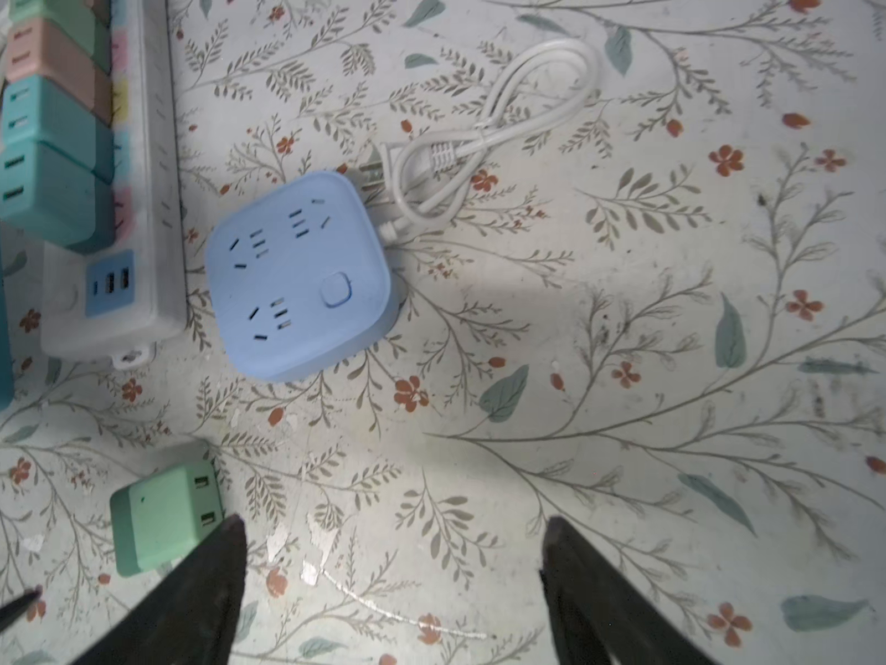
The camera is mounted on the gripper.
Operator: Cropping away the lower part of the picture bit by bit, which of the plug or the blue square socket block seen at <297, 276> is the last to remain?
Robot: the blue square socket block
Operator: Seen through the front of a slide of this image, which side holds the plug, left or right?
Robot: left
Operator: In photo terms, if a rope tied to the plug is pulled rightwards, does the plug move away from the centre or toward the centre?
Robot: toward the centre
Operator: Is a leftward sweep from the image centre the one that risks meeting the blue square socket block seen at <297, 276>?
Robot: yes
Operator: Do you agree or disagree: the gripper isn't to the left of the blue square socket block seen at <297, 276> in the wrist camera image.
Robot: agree
